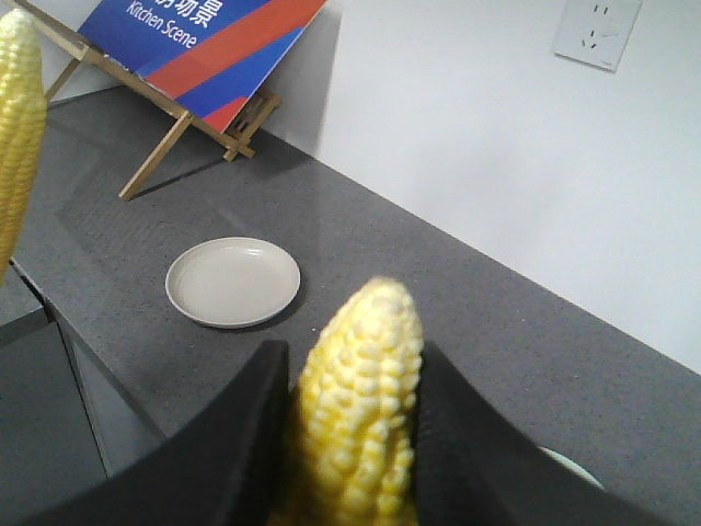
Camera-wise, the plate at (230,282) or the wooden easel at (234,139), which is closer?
plate
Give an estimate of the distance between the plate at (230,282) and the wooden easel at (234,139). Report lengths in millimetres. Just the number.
398
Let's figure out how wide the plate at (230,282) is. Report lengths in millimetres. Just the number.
189
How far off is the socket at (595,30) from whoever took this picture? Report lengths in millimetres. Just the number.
695
